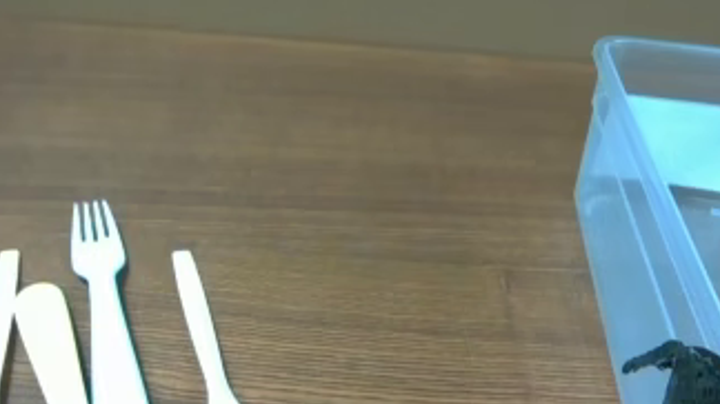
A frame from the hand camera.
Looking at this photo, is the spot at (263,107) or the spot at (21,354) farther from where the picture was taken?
The spot at (263,107).
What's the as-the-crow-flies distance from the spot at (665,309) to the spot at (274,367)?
About 15.9cm.
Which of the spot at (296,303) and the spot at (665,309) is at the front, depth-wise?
The spot at (665,309).
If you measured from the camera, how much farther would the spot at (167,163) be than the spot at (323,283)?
About 7.2cm.
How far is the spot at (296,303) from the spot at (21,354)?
About 12.4cm.
